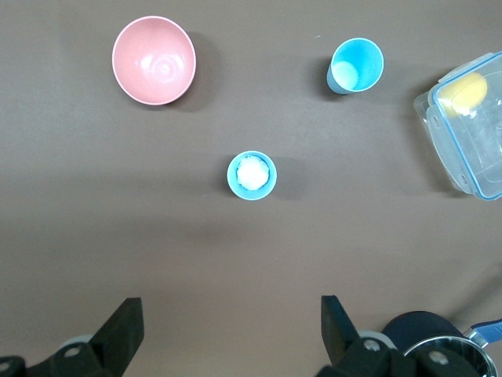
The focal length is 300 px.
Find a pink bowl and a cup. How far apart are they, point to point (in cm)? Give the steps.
Pink bowl: at (154, 51), depth ≈ 51.1 cm
Cup: at (356, 66), depth ≈ 50.3 cm
Difference in the image plane ≈ 34.1 cm
Depth difference = 51.1 − 50.3 = 0.8 cm
Total distance = √(difference in the image plane² + depth difference²) = √(34.1² + 0.8²) = 34.1 cm
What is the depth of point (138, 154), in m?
0.55
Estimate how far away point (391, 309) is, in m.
0.58
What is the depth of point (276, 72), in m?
0.52
